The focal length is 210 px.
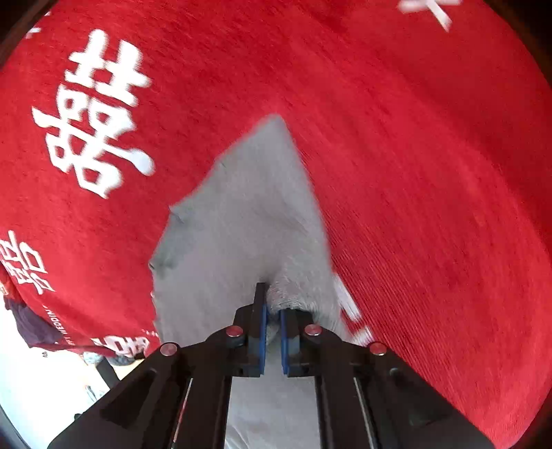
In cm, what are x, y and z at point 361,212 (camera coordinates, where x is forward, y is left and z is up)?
(10.2, -4.7, 1.2)

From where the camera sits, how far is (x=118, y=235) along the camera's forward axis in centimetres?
27.1

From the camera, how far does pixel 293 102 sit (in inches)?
5.26

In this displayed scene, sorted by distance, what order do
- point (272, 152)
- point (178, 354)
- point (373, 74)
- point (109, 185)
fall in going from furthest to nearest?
point (109, 185) > point (272, 152) > point (373, 74) > point (178, 354)

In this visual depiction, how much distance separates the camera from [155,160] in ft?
0.70

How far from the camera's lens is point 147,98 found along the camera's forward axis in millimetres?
158

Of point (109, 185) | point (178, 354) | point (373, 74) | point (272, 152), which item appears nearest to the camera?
point (178, 354)

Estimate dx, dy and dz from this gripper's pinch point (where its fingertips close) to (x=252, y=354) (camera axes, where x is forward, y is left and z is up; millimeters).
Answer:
(-60, 8, -7)

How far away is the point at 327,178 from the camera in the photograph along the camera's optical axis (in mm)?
115

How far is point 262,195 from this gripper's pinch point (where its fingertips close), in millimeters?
67

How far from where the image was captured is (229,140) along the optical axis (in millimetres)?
195

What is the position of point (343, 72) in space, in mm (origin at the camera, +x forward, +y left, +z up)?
(104, -48, 109)

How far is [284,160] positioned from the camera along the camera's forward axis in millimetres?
136

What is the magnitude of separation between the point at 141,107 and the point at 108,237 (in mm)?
211

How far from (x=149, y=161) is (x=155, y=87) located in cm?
9.1

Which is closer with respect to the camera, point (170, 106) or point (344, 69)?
point (344, 69)

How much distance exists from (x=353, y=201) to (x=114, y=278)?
1.487 feet

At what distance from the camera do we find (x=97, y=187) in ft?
0.66

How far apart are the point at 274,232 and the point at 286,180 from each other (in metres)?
0.04

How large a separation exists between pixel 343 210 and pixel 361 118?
5.5cm

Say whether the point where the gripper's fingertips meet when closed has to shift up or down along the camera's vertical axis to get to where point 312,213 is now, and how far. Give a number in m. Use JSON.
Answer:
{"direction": "up", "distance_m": 0.050}

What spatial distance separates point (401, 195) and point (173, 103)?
22.0 cm

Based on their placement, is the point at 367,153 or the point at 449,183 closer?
the point at 449,183

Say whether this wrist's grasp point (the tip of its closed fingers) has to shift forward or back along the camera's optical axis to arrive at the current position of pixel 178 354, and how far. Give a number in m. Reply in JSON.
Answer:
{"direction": "back", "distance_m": 0.066}

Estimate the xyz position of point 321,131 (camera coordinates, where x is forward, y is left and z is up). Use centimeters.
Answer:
(11.8, -3.2, 6.6)

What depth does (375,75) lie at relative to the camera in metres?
0.09
